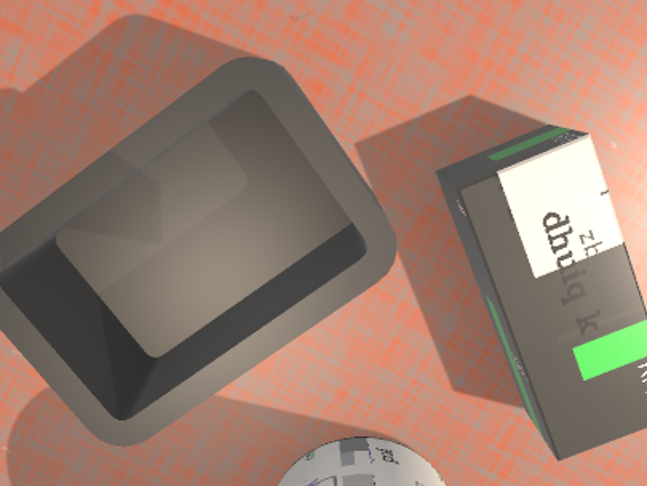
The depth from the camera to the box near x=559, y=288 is 21.5 cm.
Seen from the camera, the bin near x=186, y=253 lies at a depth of 24.6 cm.
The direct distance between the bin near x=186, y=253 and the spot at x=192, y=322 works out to 2.4 cm.
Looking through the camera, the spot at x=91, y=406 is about 20.7 cm away.
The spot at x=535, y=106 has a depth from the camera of 24.1 cm.
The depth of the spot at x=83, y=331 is 22.4 cm.
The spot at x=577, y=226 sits 21.1 cm from the camera.
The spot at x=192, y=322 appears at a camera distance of 25.1 cm.
